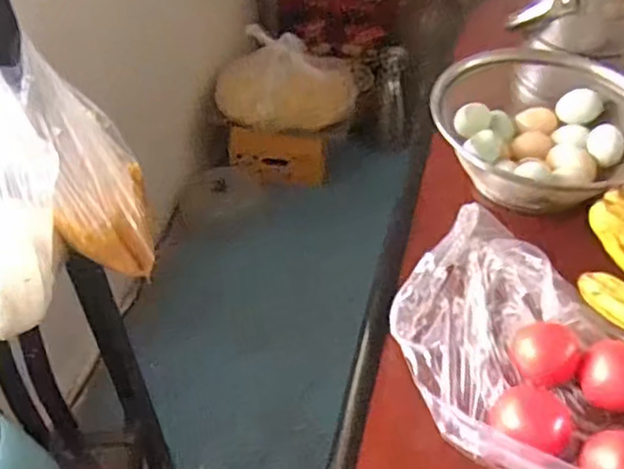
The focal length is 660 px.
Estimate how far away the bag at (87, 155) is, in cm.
59.8
